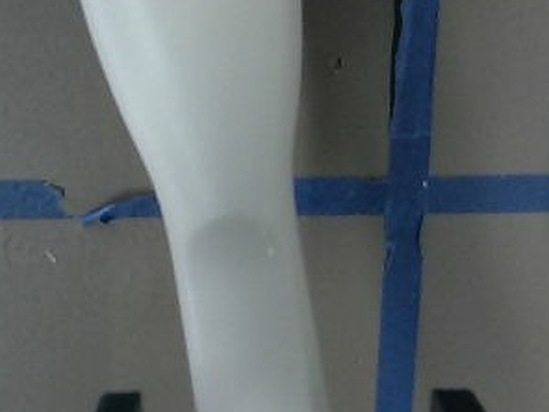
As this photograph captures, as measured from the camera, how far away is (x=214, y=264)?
14.9cm

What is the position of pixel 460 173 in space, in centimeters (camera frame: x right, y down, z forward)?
(4.5, -0.8, 21.1)

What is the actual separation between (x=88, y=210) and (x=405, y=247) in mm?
79

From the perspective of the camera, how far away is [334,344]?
0.741 feet

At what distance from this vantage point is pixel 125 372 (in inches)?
8.83

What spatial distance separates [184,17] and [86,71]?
6.5 cm

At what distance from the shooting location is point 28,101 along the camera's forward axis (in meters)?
0.196

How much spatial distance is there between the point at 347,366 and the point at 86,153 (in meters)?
0.087

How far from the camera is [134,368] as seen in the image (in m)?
0.224

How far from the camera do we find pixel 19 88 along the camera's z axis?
19.5cm

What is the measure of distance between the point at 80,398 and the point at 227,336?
0.297 feet

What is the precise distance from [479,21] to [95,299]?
0.115 metres

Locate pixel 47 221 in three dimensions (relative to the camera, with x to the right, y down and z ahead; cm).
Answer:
(-5.5, 0.4, 20.7)

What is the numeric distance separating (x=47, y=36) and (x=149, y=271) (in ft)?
0.207

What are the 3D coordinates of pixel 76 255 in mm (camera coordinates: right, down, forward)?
(-49, 12, 211)

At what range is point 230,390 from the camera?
0.513ft

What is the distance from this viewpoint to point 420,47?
198mm

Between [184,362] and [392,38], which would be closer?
[392,38]

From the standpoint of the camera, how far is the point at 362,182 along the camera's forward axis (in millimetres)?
210

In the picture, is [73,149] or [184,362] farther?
[184,362]
